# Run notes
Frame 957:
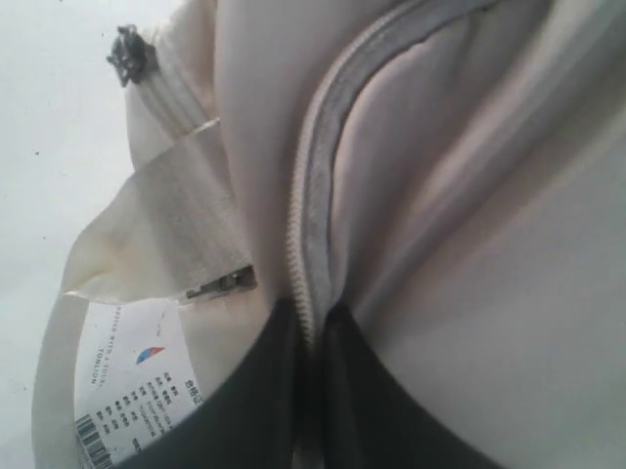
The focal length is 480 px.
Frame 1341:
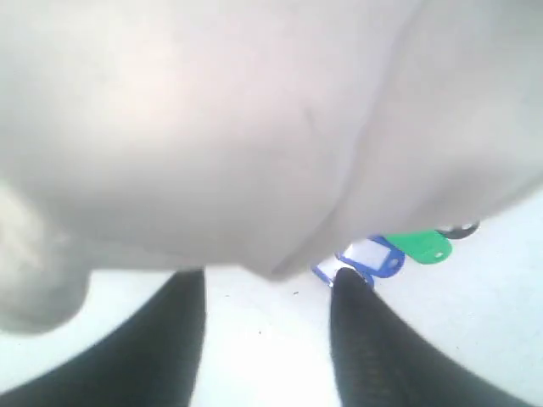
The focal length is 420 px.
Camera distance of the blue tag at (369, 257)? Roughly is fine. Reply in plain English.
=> Roughly 234 mm.
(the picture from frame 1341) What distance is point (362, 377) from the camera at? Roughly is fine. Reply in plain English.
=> Estimated at 84 mm.
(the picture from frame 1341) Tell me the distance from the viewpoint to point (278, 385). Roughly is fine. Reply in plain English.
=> That's 264 mm.
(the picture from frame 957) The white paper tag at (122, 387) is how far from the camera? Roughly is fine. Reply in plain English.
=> That's 218 mm.
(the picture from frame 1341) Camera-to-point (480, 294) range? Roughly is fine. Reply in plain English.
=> 251 mm, roughly.
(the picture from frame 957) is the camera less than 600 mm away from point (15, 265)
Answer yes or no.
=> Yes.
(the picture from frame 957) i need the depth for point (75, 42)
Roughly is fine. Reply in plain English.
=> About 255 mm.
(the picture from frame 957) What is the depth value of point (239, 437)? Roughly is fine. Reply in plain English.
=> The camera is 65 mm from point (239, 437).
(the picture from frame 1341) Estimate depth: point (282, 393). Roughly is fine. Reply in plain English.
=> Maybe 266 mm.
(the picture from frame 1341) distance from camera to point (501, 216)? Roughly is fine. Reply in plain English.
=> Roughly 232 mm.
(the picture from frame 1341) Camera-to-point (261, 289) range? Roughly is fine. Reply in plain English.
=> It's about 240 mm away.
